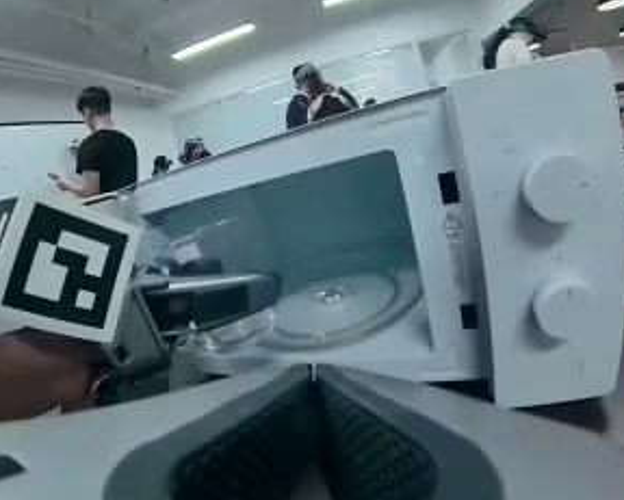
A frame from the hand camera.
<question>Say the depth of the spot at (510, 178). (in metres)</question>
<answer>0.174</answer>
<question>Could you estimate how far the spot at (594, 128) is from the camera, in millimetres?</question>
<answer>142</answer>
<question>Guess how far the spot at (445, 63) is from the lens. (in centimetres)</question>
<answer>441.1</answer>
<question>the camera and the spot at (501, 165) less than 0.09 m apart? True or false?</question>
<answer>False</answer>
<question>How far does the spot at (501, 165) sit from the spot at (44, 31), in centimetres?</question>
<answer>488.5</answer>
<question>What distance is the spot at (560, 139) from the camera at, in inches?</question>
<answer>6.0</answer>
